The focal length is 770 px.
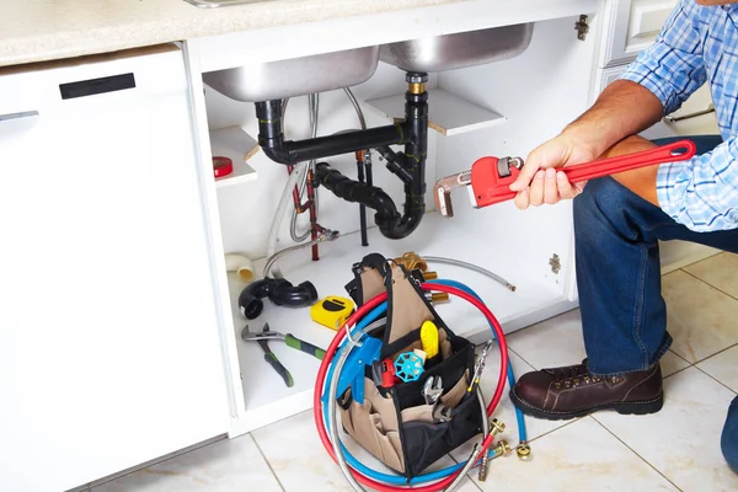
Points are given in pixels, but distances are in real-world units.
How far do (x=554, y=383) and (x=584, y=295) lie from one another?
0.20 m

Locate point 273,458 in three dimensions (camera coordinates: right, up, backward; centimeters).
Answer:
(-19, -43, -156)

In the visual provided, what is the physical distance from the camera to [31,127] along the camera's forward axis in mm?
1091

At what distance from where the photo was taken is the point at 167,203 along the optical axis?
1245 mm

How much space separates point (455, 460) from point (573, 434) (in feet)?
0.86

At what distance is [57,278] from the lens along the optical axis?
120 cm

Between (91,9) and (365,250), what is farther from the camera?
(365,250)

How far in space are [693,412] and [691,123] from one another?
2.23 ft

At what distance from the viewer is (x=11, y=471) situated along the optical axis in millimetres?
1309

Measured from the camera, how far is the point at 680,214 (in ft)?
3.75

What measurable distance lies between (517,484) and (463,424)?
0.50ft

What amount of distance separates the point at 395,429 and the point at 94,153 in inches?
28.7

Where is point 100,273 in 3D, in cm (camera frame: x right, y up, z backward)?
(-43, -4, -124)

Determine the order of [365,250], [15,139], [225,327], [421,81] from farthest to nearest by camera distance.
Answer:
[365,250] > [421,81] > [225,327] > [15,139]

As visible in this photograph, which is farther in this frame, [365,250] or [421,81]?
[365,250]

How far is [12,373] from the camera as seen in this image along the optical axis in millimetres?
1229

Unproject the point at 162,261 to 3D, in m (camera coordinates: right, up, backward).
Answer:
(-0.34, -0.03, -1.28)

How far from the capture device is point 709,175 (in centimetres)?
109

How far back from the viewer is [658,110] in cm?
141

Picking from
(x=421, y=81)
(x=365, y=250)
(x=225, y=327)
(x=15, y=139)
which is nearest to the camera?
(x=15, y=139)

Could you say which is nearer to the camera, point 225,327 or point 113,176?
point 113,176

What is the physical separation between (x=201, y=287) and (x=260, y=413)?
38 cm

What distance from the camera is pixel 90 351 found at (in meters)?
1.28
